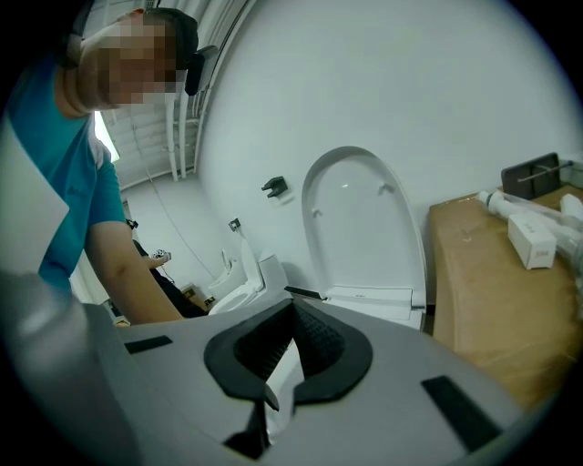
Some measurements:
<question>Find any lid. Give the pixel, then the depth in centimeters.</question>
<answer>(361,223), 41.2 cm</answer>
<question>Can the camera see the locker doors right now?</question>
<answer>No.</answer>
